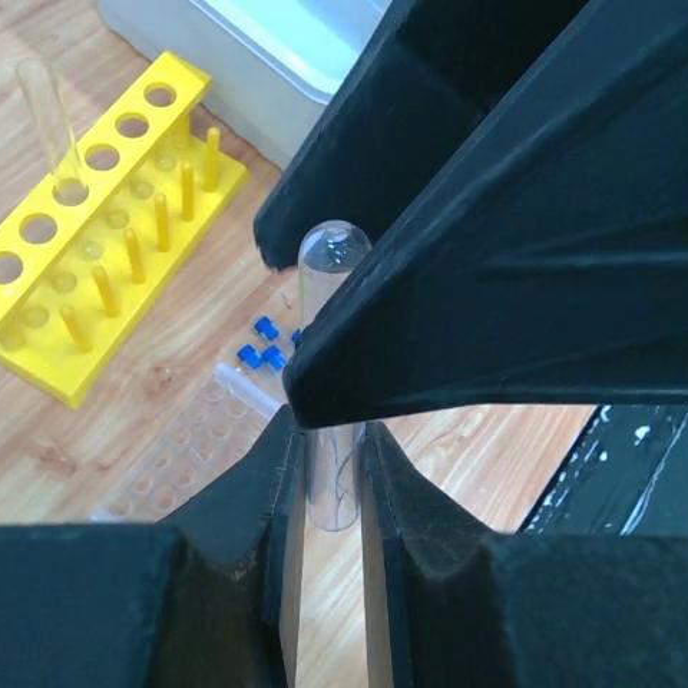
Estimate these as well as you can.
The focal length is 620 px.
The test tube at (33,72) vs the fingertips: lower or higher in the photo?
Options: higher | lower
higher
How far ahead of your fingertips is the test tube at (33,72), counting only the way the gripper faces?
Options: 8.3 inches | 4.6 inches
8.3 inches
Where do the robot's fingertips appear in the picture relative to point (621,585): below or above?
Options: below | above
above
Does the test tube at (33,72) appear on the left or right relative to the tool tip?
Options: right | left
left
